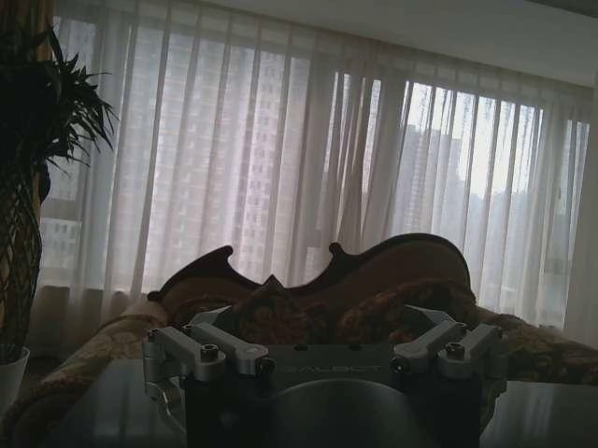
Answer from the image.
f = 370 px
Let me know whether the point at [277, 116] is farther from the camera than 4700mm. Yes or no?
no

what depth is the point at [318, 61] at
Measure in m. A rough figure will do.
2.44m

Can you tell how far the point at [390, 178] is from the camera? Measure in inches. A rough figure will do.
102in

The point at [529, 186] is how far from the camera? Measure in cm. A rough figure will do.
278cm

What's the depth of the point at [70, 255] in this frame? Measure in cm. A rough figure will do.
224cm

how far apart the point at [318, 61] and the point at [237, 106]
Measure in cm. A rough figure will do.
62cm

